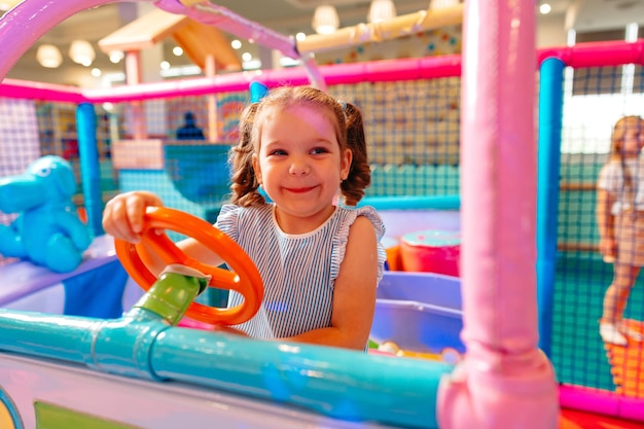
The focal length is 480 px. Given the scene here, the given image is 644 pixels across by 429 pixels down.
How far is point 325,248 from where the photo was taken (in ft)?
2.71

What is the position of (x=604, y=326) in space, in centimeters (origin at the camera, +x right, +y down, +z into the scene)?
(121, 48, 204)

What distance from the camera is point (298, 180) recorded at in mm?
763

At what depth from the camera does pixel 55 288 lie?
139 centimetres

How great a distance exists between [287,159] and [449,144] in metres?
3.78

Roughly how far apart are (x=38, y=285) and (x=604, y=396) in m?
1.57

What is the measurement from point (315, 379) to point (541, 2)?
5659mm

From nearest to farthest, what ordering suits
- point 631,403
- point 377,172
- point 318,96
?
point 318,96
point 631,403
point 377,172

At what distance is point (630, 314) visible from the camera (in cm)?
237

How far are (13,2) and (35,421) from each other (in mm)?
1704

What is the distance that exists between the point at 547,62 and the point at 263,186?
0.84 metres

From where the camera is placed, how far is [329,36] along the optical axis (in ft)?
5.80

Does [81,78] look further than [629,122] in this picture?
Yes

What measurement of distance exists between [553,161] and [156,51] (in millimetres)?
4727

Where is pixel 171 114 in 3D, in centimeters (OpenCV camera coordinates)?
(-138, -92, 436)

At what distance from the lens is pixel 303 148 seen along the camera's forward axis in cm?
77

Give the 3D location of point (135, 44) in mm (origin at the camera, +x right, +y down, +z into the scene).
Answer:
(-1229, -1117, 3127)

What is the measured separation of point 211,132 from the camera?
11.1 feet

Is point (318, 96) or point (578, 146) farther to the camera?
point (578, 146)

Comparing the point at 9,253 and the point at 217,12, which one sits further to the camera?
the point at 9,253

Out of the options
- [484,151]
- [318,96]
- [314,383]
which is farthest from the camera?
[318,96]

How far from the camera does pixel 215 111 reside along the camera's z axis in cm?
335

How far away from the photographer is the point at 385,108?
4012 mm
